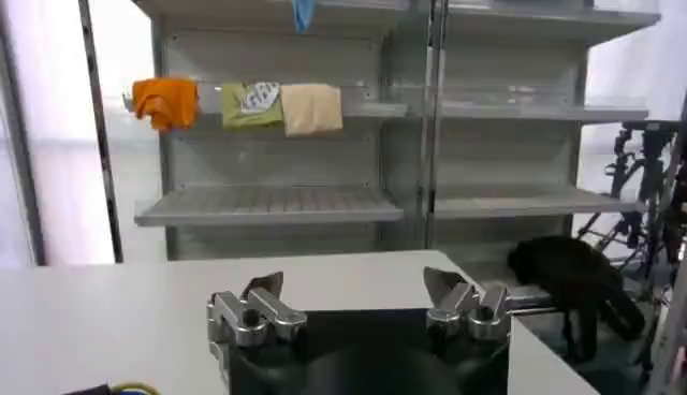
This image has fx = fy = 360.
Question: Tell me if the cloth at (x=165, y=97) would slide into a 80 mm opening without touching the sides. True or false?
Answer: False

